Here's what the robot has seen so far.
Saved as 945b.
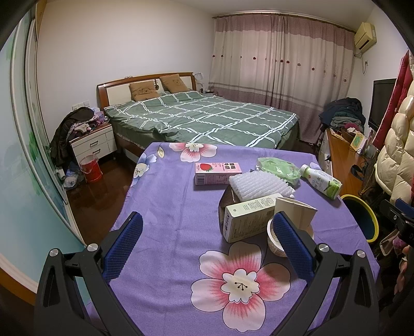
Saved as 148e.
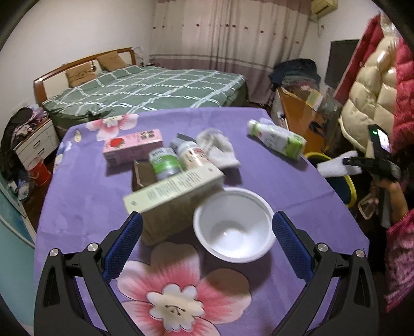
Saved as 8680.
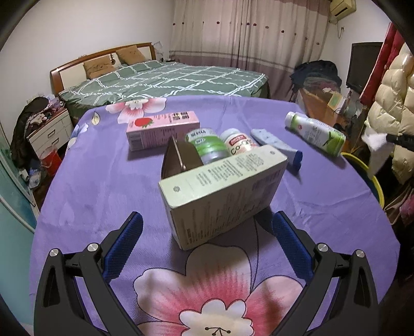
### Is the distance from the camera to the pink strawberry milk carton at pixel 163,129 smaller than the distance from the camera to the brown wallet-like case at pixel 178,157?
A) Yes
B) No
B

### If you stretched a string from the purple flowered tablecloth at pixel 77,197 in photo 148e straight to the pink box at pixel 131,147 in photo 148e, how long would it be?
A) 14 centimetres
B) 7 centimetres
A

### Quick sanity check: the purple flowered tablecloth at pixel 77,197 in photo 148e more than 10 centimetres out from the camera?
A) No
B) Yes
B

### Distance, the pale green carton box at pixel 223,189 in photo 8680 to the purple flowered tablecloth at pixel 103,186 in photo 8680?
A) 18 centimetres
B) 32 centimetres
A

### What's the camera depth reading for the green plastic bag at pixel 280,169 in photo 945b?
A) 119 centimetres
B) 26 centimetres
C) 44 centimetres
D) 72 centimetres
C

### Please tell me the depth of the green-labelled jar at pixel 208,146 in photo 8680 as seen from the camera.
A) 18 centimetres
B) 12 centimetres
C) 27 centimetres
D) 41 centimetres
A

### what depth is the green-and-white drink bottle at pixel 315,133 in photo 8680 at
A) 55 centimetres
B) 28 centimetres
B

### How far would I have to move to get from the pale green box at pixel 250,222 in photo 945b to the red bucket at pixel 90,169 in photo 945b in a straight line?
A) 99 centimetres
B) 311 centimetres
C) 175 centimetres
C

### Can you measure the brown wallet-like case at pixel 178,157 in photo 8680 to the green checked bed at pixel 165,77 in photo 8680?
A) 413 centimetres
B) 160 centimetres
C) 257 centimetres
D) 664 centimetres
B

